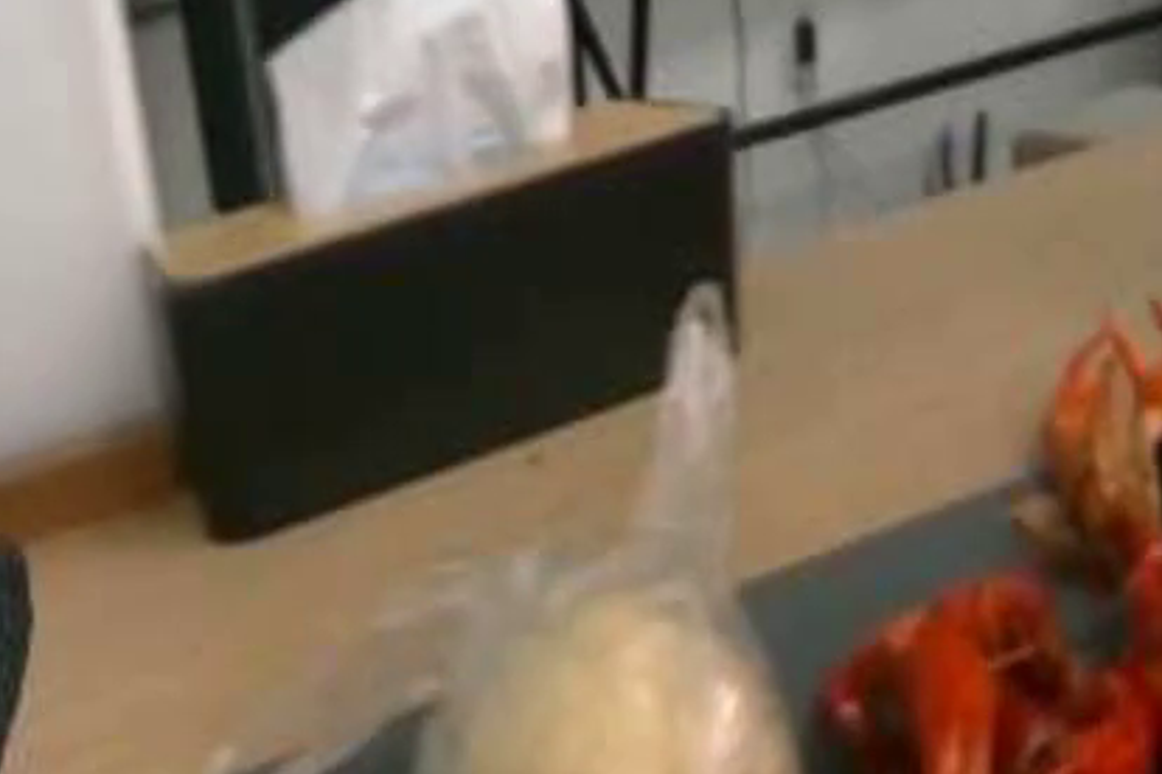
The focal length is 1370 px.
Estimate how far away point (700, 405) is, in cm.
36.9
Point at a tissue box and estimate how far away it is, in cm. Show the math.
Pixel: (355, 351)
Edge pixels: (176, 394), (733, 230)
Size in the image = sqrt((733 - 176)**2 + (394 - 230)**2) = 581 px
Real size ~ 22.2 cm
Distance = focal length * real size / size in the image = 1370 * 22.2 / 581 = 52.3 cm
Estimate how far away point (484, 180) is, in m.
0.511
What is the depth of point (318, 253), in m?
0.483
